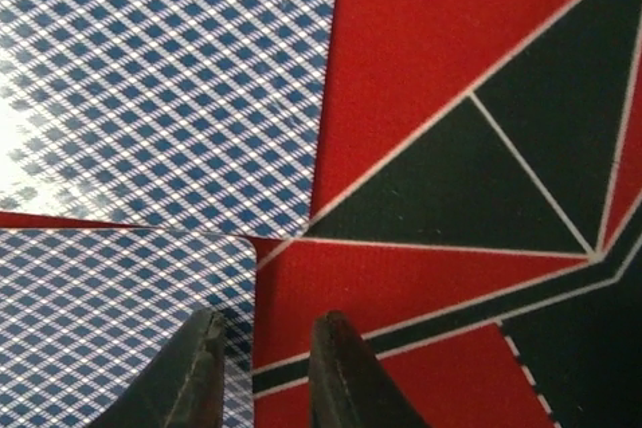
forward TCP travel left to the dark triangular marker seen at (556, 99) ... 0.02 metres
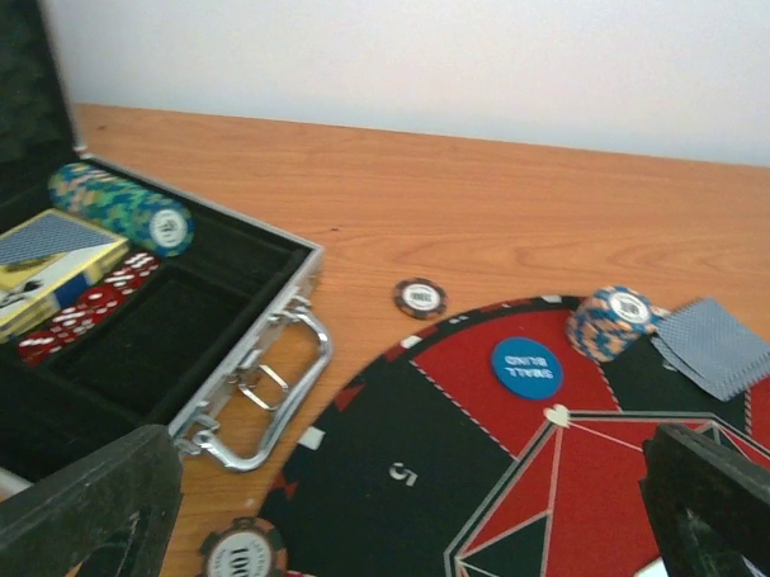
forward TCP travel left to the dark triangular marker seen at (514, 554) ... 0.10 metres
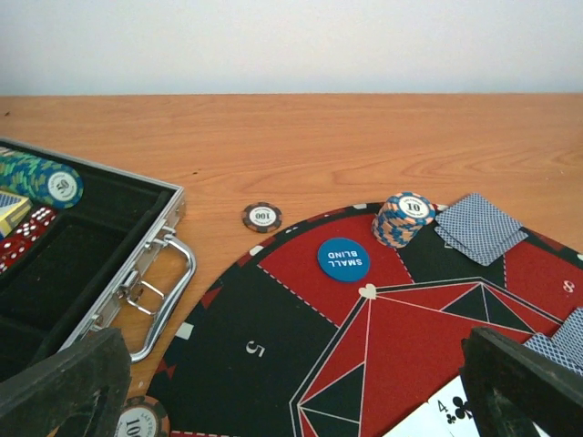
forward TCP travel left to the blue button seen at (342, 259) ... 0.21 metres
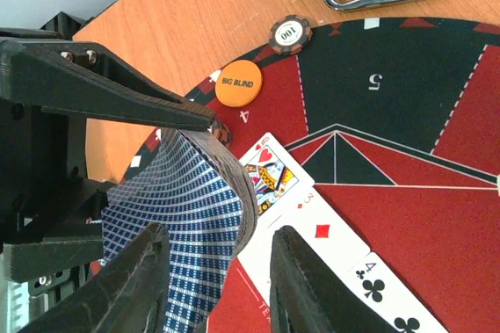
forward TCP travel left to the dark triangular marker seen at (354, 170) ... 0.14 metres
